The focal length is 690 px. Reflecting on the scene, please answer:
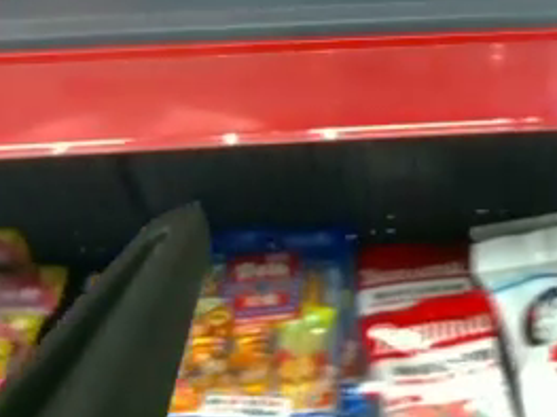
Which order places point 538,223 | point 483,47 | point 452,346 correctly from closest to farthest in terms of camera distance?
point 483,47
point 452,346
point 538,223

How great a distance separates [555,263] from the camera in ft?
2.05

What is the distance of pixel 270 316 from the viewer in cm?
65.3

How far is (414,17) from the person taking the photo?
274 millimetres

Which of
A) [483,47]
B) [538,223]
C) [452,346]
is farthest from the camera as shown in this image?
[538,223]

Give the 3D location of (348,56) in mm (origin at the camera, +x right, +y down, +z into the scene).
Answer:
(28, -59, 276)

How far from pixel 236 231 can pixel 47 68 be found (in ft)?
1.49

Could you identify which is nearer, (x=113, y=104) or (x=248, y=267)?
(x=113, y=104)

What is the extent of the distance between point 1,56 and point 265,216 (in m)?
0.46

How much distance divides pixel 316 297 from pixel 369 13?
41.7cm

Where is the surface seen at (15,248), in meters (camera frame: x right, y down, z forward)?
(-0.260, 0.044, 0.781)

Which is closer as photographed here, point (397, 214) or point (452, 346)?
point (452, 346)

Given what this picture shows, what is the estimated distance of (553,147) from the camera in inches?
26.24

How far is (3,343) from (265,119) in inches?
19.17

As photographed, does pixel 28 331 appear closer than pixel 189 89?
No

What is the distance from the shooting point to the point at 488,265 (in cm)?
62.9

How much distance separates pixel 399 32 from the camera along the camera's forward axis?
27.5 cm

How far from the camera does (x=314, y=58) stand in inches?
10.94

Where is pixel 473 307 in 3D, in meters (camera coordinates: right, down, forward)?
(0.176, 0.091, 0.610)

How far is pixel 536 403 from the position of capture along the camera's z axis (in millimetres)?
558

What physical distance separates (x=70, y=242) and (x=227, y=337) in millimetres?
229

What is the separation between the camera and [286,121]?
0.28 meters

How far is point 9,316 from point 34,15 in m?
0.47
